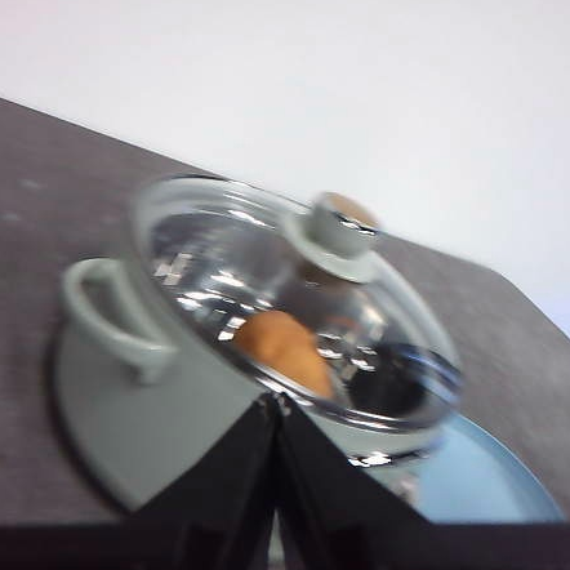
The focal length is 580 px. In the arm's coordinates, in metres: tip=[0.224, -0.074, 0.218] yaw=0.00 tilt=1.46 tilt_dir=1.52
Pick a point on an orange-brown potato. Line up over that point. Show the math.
Orange-brown potato: pixel (274, 338)
Going straight down, the gripper lands: below the picture
Offset right in the picture ≈ 0.053 m
Offset up in the picture ≈ 0.220 m
Picture right, in the arm's axes = (cos(yaw), sin(yaw)) = (cos(0.00), sin(0.00)) = (1.000, 0.000)
Picture up, in the arm's axes = (-sin(yaw), cos(yaw)) = (0.000, 1.000)
Move = offset right × picture right + offset up × picture up = 0.053 × (1.000, 0.000) + 0.220 × (0.000, 1.000) = (0.053, 0.220) m
New position = tip + move = (0.224, -0.074) + (0.053, 0.220) = (0.277, 0.146) m
Length of the move = √(0.053² + 0.220²) = 0.226 m
Already lined up (within 0.02 m)? 0.226 ≥ 0.02, so no
